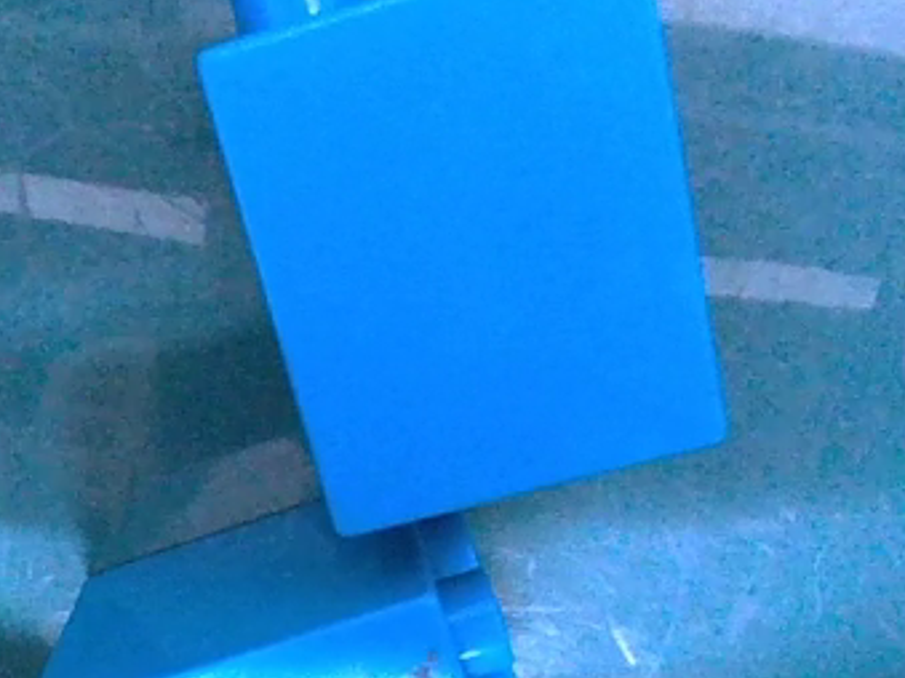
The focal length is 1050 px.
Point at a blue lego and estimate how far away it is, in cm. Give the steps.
Pixel: (455, 145)
Opposite edges: (255, 255), (679, 145)
Apparent size = sqrt((679 - 255)**2 + (255 - 145)**2) = 438 px
Actual size ~ 3.2 cm
Distance from the camera = focal length * actual size / apparent size = 1050 * 3.2 / 438 = 7.7 cm
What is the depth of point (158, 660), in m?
0.094
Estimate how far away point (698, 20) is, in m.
0.102
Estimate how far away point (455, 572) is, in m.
0.097
